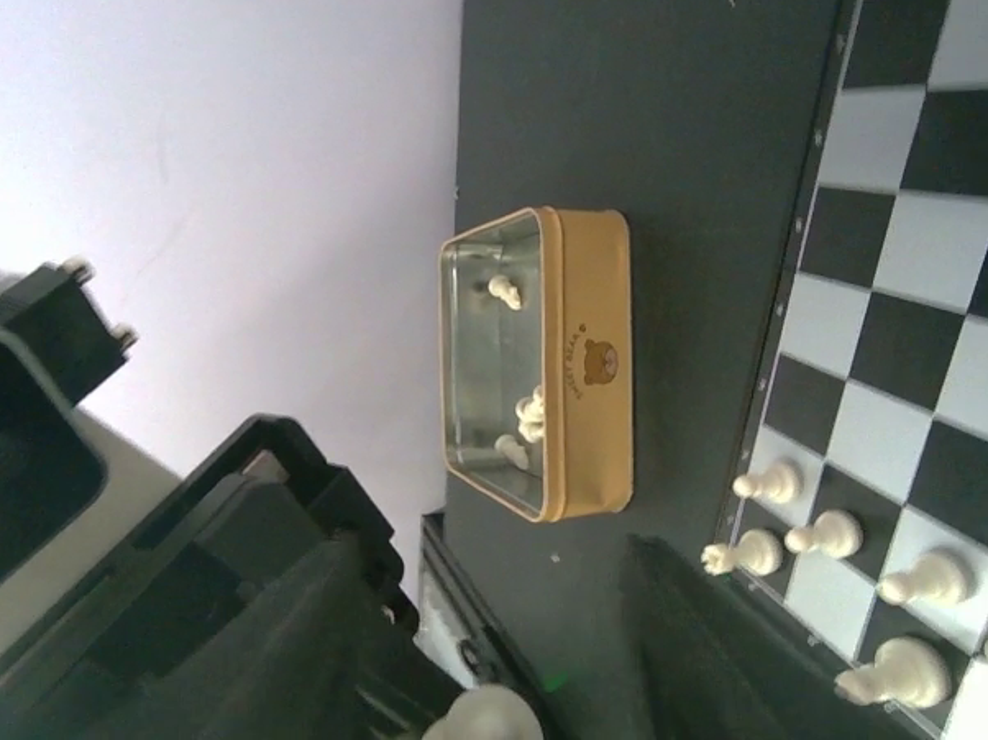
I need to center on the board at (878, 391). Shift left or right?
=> Right, that's it.
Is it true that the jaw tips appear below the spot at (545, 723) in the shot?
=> No.
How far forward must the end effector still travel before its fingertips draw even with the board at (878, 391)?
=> About 11.6 cm along the axis.
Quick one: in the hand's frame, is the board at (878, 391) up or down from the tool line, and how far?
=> Go 3.4 cm down.
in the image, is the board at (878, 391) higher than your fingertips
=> Yes.
